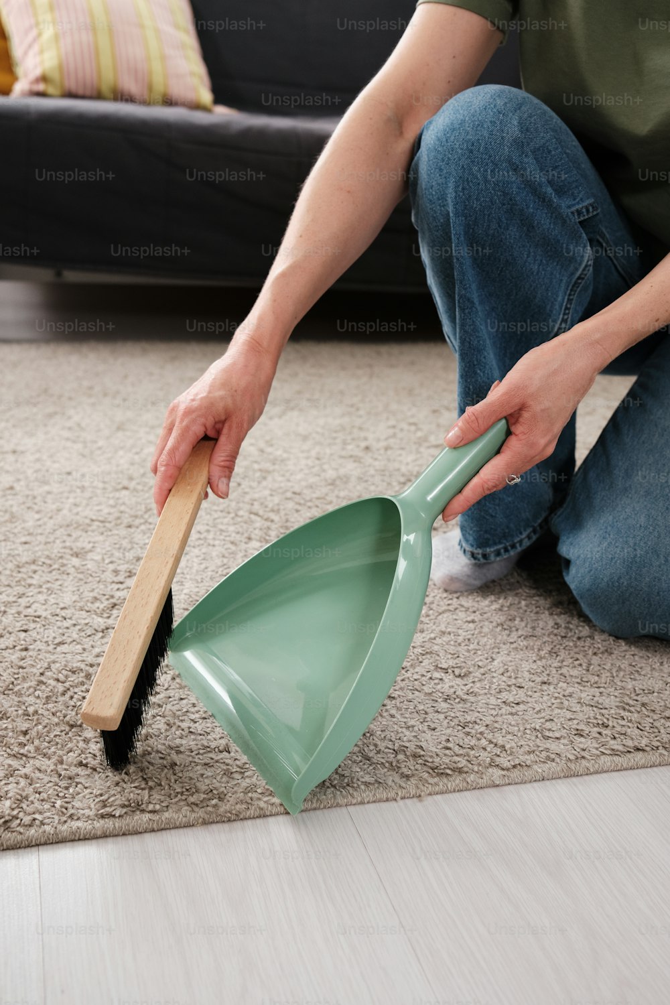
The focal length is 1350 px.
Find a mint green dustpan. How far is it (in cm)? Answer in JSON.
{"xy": [319, 627], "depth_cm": 92.4}
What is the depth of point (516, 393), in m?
0.914
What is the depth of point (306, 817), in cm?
84.9
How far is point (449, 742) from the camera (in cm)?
91.2
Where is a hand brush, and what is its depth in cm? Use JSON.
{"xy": [145, 620], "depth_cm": 82.2}
